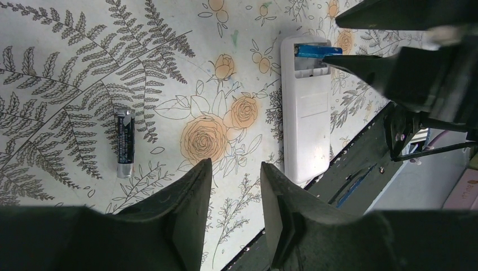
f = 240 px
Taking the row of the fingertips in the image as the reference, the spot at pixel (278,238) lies below it.
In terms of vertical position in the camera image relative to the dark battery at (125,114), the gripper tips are further down.
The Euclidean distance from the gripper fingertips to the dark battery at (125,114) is 7.3cm.
